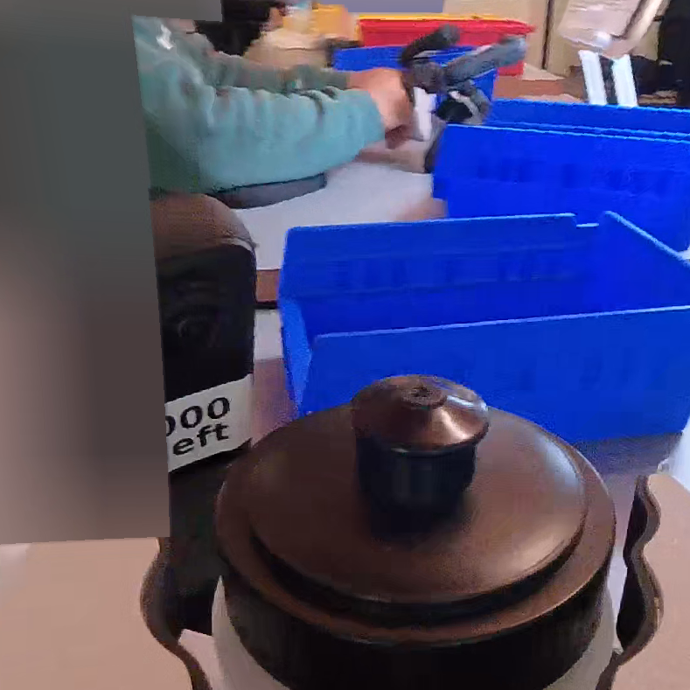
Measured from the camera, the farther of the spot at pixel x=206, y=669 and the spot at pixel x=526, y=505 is the spot at pixel x=206, y=669.
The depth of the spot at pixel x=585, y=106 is 936 millimeters.
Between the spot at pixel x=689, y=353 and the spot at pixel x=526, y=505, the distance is 411 millimeters.
